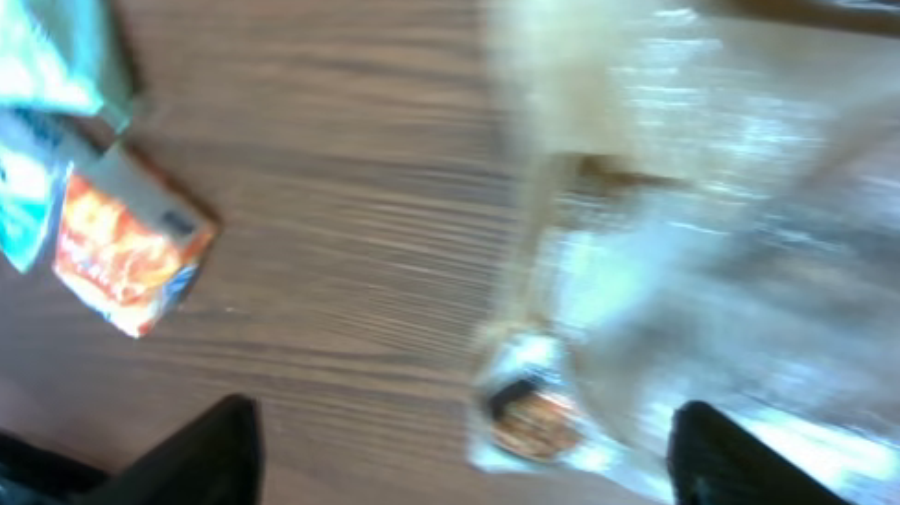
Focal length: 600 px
Turning the camera which way, right or left, would fail to move the orange packet at (x=137, y=236) toward the centre of the frame? Answer: Right.
Suppose the planner flips the frame vertically. Which side, left or right, holds the smaller teal packet at (x=10, y=148)? Answer: Left.
When a scanner sweeps this picture from top to bottom, does it reach the orange packet at (x=137, y=236) earlier than the smaller teal packet at (x=10, y=148)? Answer: No.
Is the gripper's left side, from the camera's view, the side facing the smaller teal packet at (x=10, y=148)? Answer: Yes.
Which image half, left or right, should the arm drop a lid in so it shares a side with the orange packet at (x=137, y=236)? Answer: Left.
